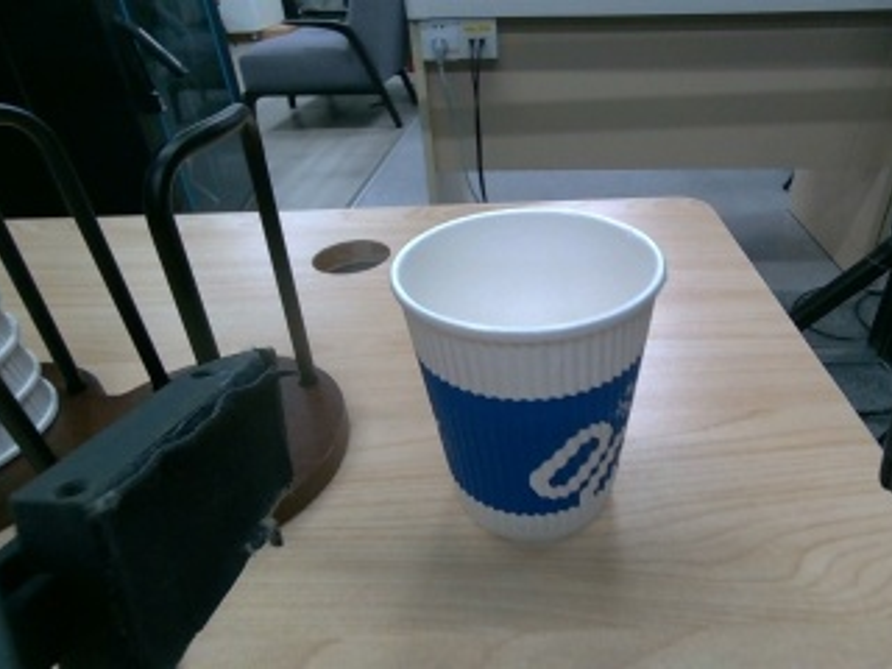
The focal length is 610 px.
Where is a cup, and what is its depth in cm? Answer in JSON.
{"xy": [528, 366], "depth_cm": 15.4}
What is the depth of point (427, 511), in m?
0.217
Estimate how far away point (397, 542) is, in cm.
20.6
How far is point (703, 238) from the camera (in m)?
0.407
